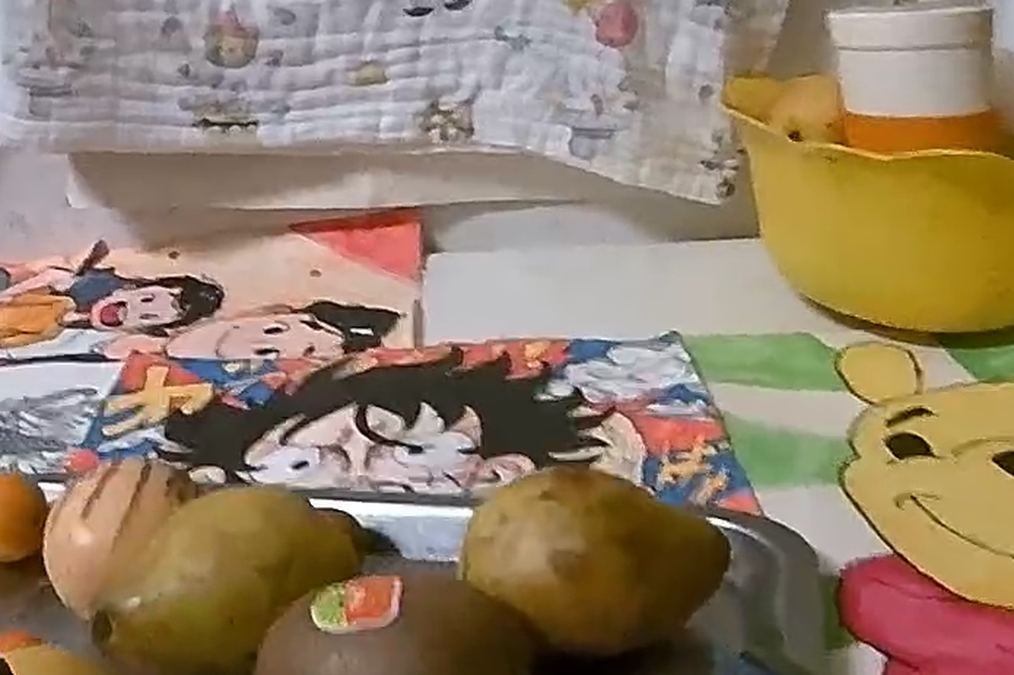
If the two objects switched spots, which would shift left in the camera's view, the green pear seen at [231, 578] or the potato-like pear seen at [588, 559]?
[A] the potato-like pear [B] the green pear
A

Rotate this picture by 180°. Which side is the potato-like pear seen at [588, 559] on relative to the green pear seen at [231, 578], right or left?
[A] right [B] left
B

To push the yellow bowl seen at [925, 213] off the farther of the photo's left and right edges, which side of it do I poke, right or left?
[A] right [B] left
A

